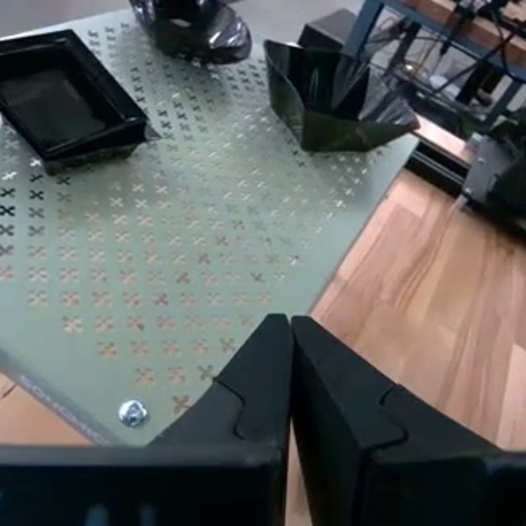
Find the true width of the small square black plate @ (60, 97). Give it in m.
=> 0.073 m
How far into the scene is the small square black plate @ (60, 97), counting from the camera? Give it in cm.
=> 24.4 cm
